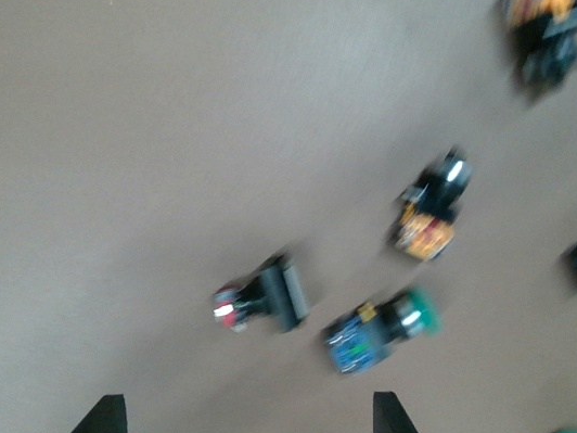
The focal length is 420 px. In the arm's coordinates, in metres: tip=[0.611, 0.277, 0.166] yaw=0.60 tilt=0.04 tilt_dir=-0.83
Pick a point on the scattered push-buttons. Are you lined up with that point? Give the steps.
Scattered push-buttons: at (260, 293)
Where the gripper would land: (259, 299)
Offset right in the image ≈ 0.001 m
Offset up in the image ≈ 0.004 m
Image right, in the arm's axes = (cos(yaw), sin(yaw)) = (cos(0.60), sin(0.60)) = (0.825, 0.565)
Image up, in the arm's axes = (-sin(yaw), cos(yaw)) = (-0.565, 0.825)
Move = offset right · image right + offset up · image up = 0.001 · (0.825, 0.565) + 0.004 · (-0.565, 0.825) = (-0.001, 0.004) m
Goal = tip + move = (0.611, 0.277) + (-0.001, 0.004) = (0.610, 0.281) m
Length of the move = √((-0.001)² + 0.004²) = 0.004 m
Lined up (within 0.02 m)? 0.004 < 0.02, so yes
